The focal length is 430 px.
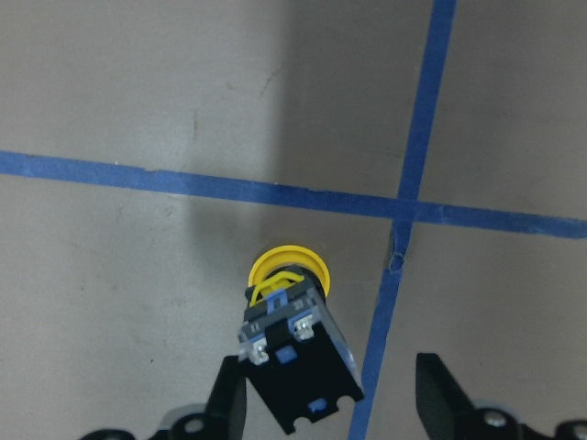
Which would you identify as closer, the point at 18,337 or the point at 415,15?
the point at 415,15

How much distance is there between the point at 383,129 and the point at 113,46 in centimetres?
11.8

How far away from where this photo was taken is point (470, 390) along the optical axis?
244 mm

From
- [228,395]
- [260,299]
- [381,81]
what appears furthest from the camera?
[381,81]

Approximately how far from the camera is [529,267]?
22.1 cm

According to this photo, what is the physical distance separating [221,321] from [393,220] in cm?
9.8

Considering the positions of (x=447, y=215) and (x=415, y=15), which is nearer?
(x=415, y=15)

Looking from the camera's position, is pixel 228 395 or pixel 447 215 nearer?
pixel 228 395

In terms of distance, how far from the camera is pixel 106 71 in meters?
0.17

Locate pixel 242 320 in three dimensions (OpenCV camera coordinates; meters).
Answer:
(-0.029, 0.051, 0.215)

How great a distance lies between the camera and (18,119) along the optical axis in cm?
17.6

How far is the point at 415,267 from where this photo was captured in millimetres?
215

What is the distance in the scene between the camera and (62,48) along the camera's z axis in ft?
0.56

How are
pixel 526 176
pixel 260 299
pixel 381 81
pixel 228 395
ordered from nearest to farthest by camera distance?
pixel 228 395 < pixel 260 299 < pixel 381 81 < pixel 526 176

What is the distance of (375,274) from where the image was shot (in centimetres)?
21.4

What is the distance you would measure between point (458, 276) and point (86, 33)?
0.658 feet

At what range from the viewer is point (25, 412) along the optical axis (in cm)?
22.1

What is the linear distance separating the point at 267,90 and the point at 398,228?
89 mm

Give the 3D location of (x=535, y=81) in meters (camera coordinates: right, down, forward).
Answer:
(0.105, -0.062, 0.191)

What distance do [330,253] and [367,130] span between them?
61mm

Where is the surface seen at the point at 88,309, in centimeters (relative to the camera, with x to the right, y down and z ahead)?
(-10.2, 4.3, 20.5)

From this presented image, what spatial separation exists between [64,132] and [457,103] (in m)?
0.17

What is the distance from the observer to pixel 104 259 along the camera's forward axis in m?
0.20
